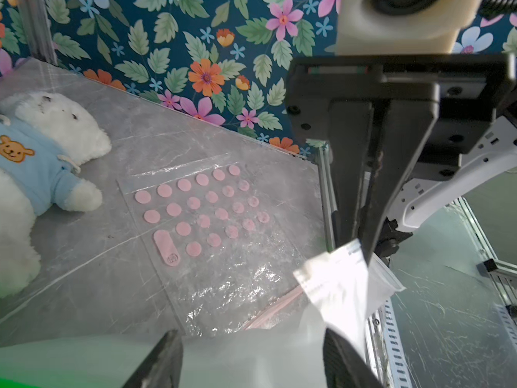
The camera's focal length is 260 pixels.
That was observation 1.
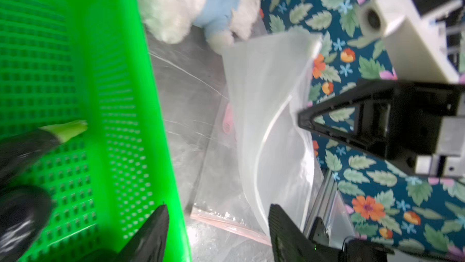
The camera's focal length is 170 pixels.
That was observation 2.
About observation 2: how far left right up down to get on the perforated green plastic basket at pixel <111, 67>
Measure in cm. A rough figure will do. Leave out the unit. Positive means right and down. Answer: [-11, -5]
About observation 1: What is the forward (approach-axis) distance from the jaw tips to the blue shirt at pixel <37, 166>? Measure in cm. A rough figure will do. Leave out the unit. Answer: 27
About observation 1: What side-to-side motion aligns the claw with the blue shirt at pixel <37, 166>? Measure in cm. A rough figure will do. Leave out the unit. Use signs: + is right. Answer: -30
